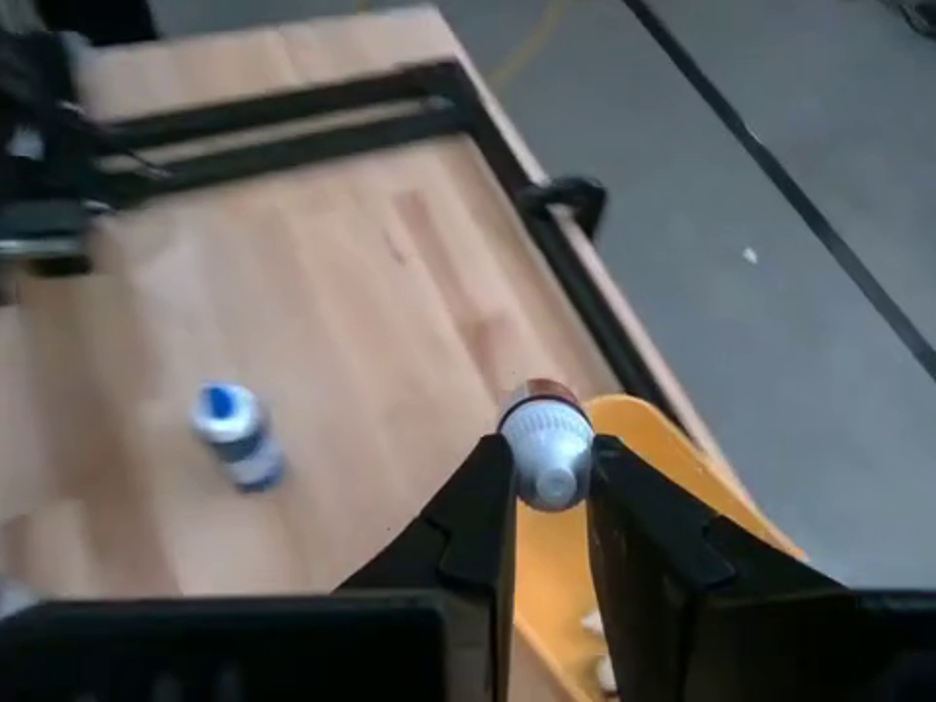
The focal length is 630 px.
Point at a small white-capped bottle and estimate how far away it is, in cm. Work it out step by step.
Location: (231, 418)
Endpoints: (215, 452), (265, 418)
Size in pixels = sqrt((265 - 215)^2 + (452 - 418)^2) = 60 px
Actual size ≈ 3.0 cm
Depth = focal length * actual size / size in pixels = 630 * 3.0 / 60 = 31.5 cm
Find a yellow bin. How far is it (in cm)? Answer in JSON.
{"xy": [554, 597], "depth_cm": 39.3}
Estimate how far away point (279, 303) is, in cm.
46.9
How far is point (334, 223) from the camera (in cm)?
51.2
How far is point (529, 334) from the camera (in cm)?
48.9
